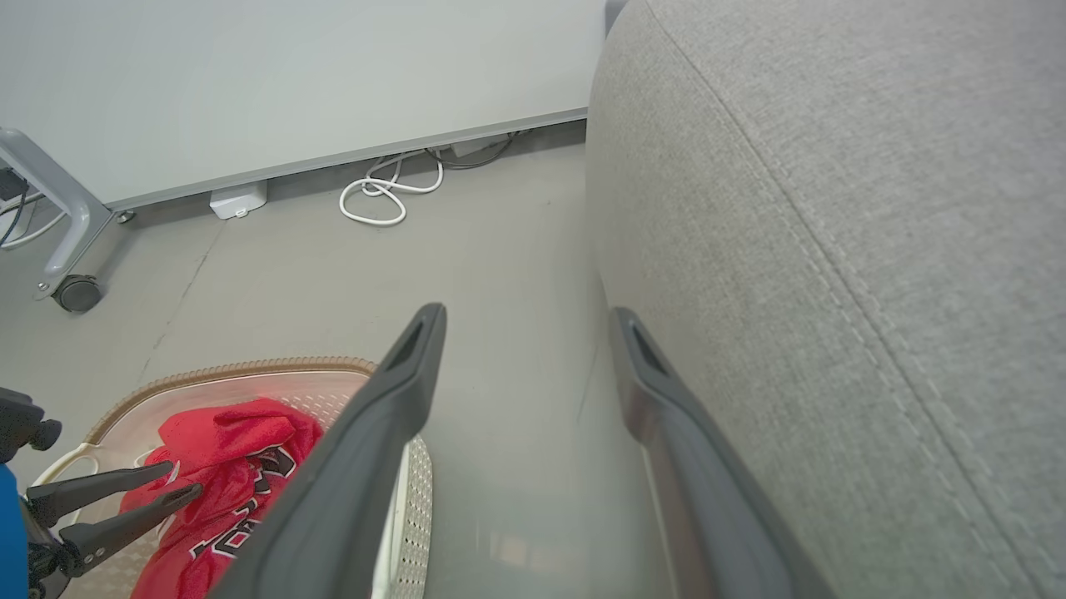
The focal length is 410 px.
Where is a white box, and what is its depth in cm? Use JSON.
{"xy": [237, 200], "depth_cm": 73.6}
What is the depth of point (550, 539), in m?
0.381
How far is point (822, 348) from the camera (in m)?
0.122
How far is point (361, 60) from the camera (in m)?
0.575
